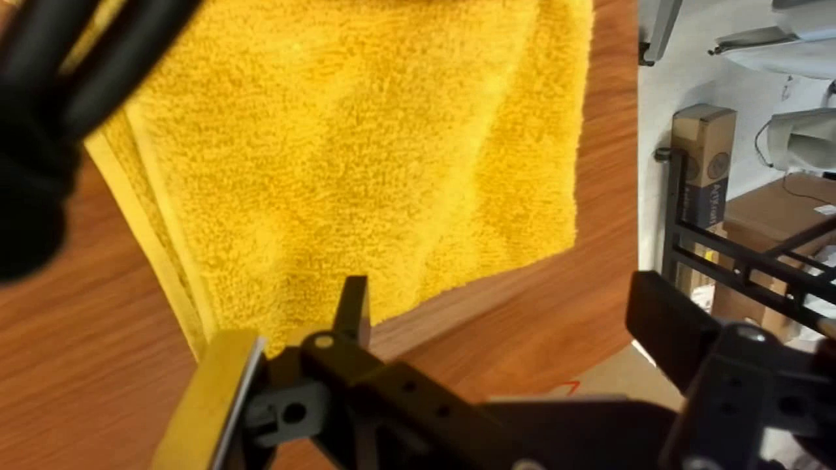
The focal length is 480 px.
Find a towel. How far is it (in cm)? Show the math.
Pixel: (366, 143)
Endpoints: (104, 178), (575, 178)
Size in the image = 575 - 104 = 471 px
Real size ≈ 18.8 cm
Depth = focal length × real size / size in the image = 480 × 18.8 / 471 = 19.2 cm
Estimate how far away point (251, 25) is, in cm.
15.2
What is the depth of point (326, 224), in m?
0.187
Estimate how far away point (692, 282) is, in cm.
141.7
